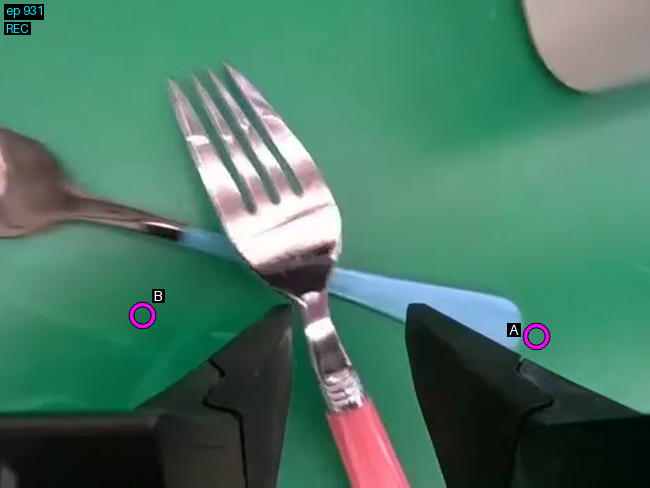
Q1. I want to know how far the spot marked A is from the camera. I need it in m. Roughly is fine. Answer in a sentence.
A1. In this image, the depth of the spot marked A is roughly 0.15 m.

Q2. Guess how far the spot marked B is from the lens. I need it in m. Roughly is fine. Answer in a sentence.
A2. The spot marked B has a depth from the camera of 0.11 m.

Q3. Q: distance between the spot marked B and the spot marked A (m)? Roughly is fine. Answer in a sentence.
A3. The straight-line distance between the spot marked B and the spot marked A is 0.13 m.

